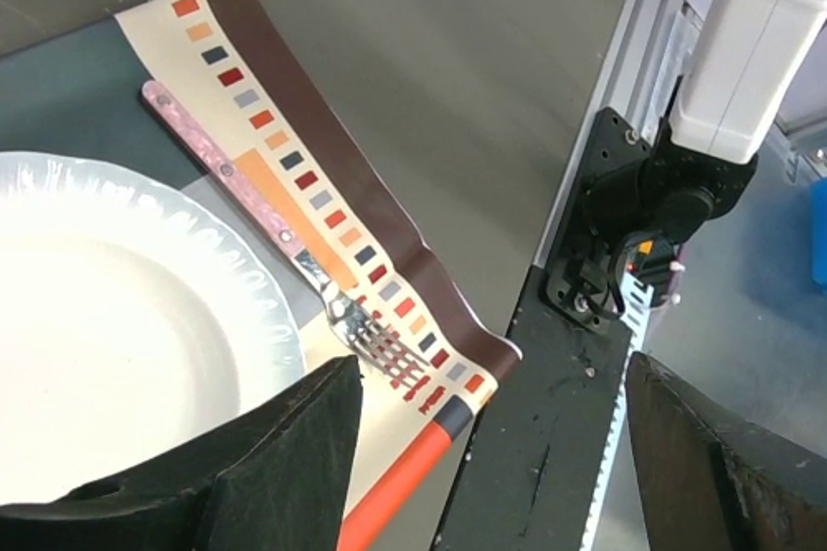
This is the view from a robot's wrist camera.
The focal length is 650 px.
Compute the distance along the gripper's forward axis from the finger tips to the fork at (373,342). About 5.6 inches.
Align with the fork: left or right? Left.
